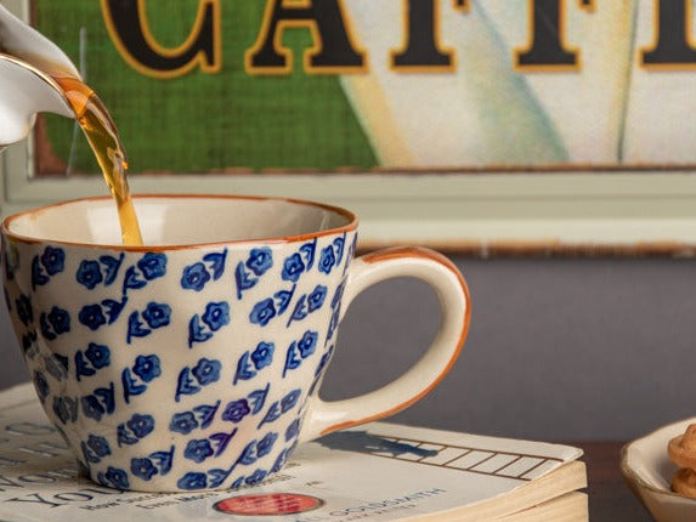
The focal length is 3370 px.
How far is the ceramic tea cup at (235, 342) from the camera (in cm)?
93.3
